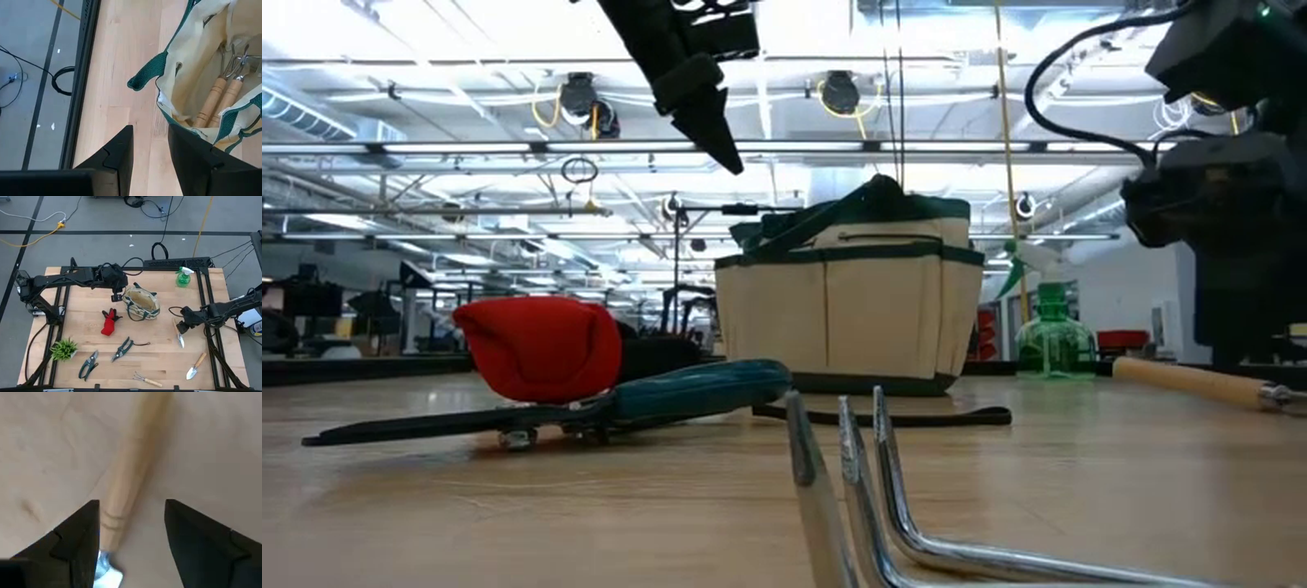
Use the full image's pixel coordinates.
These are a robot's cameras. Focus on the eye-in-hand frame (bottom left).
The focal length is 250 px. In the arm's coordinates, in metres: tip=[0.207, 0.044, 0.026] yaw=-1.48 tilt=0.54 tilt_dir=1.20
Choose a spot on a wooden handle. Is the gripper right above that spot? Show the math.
Wooden handle: pixel (133, 466)
Spot straight below the gripper: (151, 495)
Offset right in the image ≈ -0.008 m
Offset up in the image ≈ 0.017 m
Image right, in the arm's axes = (cos(yaw), sin(yaw)) = (cos(-1.48), sin(-1.48)) = (0.091, -0.996)
Image up, in the arm's axes = (-sin(yaw), cos(yaw)) = (0.996, 0.091)
Move = offset right × image right + offset up × image up = -0.008 × (0.091, -0.996) + 0.017 × (0.996, 0.091) = (0.016, 0.010) m
New position = tip + move = (0.207, 0.044) + (0.016, 0.010) = (0.223, 0.054) m
Distance to move = √(0.016² + 0.010²) = 0.019 m
Lined up (within 0.02 m)? 0.019 < 0.02, so yes
